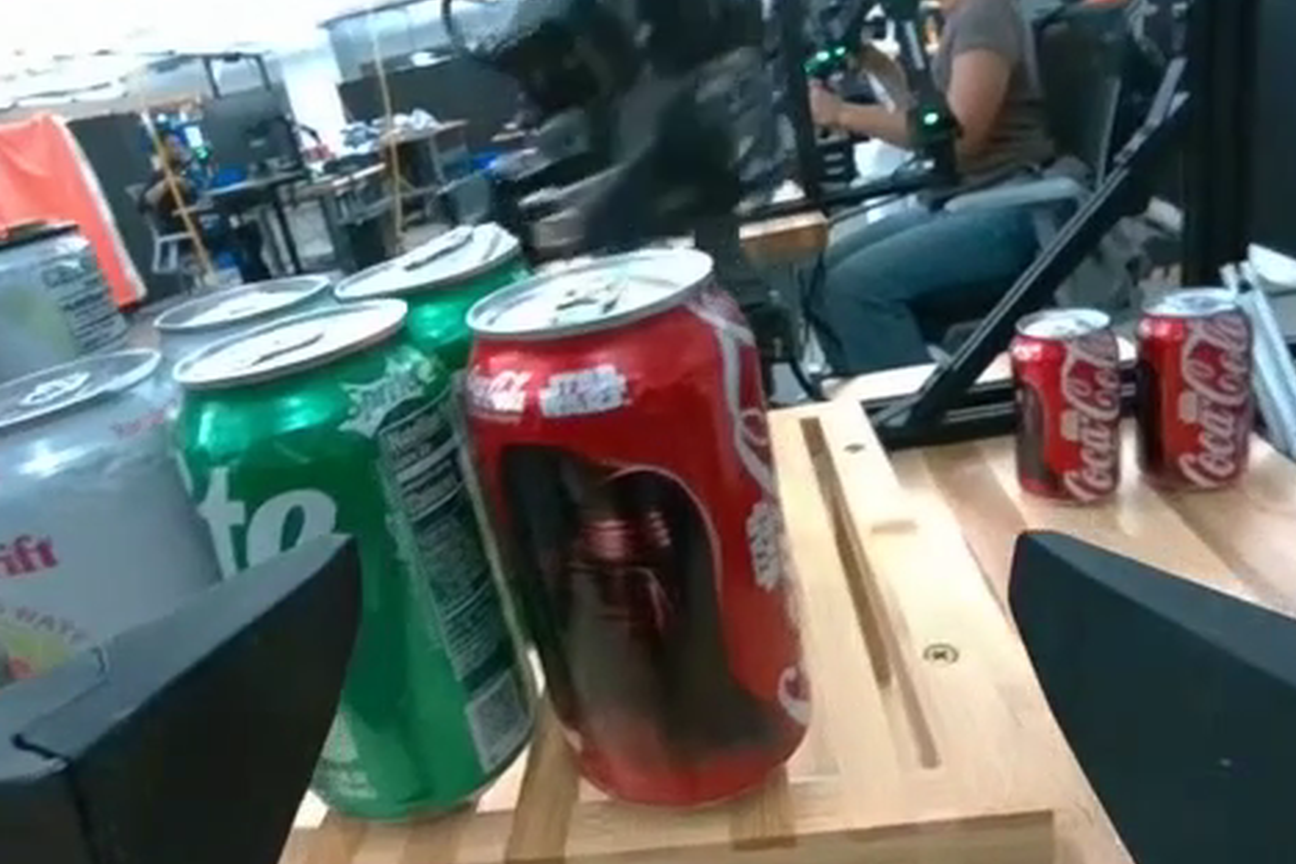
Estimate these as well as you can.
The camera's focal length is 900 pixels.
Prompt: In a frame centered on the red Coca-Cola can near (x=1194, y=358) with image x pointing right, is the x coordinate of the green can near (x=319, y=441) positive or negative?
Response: negative

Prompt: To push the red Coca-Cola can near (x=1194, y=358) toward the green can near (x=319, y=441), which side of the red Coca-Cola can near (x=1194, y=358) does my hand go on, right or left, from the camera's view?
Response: right

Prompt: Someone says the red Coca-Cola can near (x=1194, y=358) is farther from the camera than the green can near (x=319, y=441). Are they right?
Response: yes

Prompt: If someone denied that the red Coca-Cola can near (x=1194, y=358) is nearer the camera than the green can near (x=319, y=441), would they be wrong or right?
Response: right

